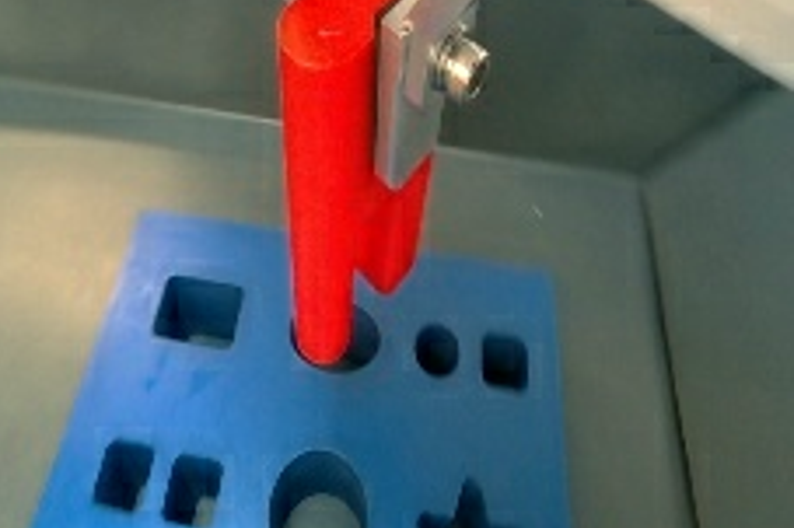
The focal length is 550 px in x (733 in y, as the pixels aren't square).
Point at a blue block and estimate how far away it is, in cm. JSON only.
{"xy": [194, 396], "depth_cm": 26.1}
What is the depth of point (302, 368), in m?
0.267
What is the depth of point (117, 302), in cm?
28.4
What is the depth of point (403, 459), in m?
0.247
